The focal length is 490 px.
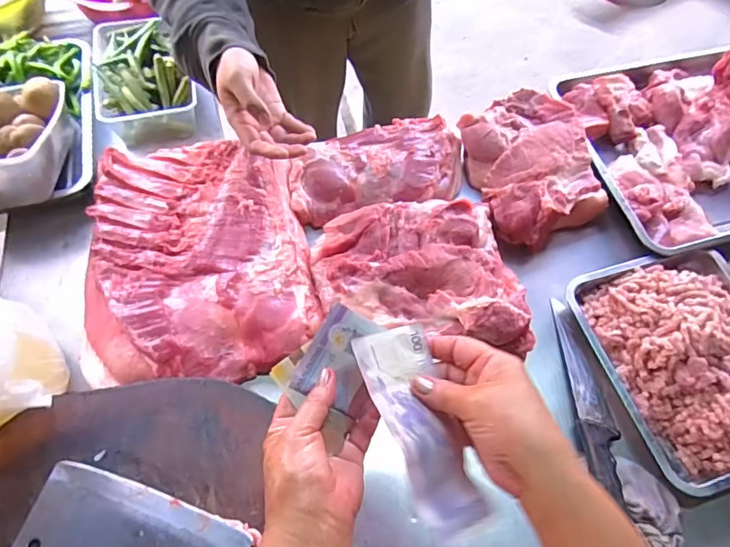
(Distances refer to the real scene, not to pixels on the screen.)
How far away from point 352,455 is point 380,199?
1.534 feet

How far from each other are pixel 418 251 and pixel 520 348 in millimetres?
192

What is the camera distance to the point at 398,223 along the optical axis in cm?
72.2

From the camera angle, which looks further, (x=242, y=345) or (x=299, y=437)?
(x=242, y=345)

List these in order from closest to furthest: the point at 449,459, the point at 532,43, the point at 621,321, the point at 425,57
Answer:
the point at 449,459 < the point at 621,321 < the point at 425,57 < the point at 532,43

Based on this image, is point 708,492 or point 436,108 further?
point 436,108

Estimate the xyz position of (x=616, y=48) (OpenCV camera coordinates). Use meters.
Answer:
(0.998, -0.893, 1.945)

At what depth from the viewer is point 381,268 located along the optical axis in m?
0.678

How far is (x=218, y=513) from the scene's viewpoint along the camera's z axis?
1.630 ft

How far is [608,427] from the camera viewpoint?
2.050 feet

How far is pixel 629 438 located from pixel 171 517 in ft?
1.805

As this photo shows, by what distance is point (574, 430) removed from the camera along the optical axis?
2.060ft

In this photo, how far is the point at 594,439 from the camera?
60.7 centimetres

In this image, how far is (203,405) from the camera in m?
0.547

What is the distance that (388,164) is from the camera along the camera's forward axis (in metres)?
0.785

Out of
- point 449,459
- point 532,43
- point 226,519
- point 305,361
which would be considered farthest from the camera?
point 532,43

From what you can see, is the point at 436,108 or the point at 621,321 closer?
the point at 621,321

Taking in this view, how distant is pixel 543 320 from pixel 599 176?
0.262m

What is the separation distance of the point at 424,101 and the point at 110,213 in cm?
83.2

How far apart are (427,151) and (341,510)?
1.961ft

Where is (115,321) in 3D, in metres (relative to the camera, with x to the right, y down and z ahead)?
(-0.326, 0.063, 0.640)

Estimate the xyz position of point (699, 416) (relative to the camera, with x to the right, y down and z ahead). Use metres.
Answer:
(0.421, 0.180, 0.617)

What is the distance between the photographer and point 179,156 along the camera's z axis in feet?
2.525
